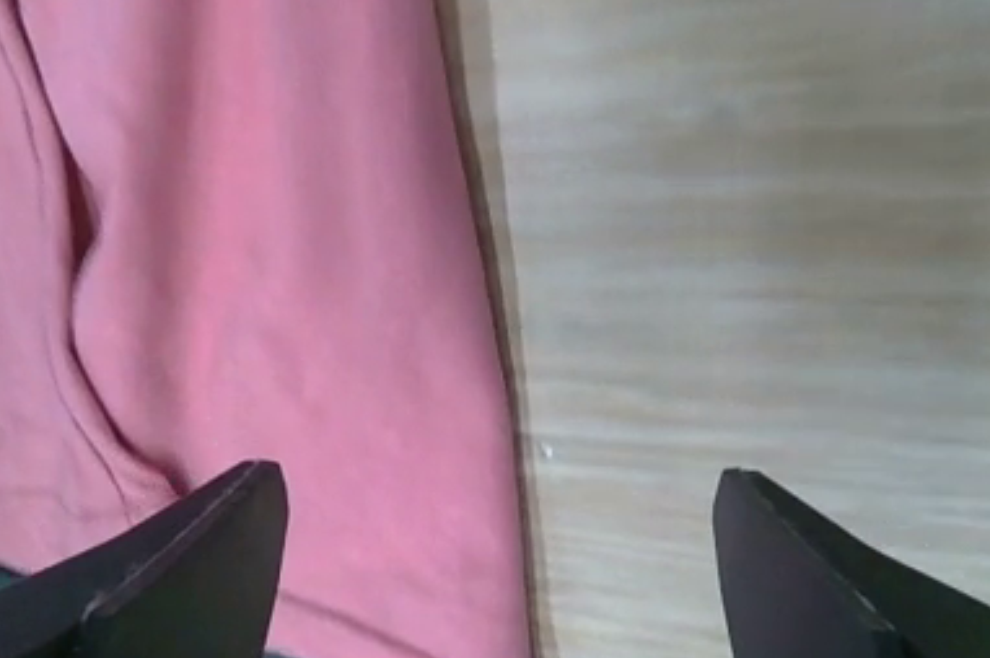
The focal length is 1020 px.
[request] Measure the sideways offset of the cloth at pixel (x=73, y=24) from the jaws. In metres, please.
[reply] 0.097 meters to the left
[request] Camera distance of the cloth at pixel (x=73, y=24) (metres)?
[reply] 0.228 meters
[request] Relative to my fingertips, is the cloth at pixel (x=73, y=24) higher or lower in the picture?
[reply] higher
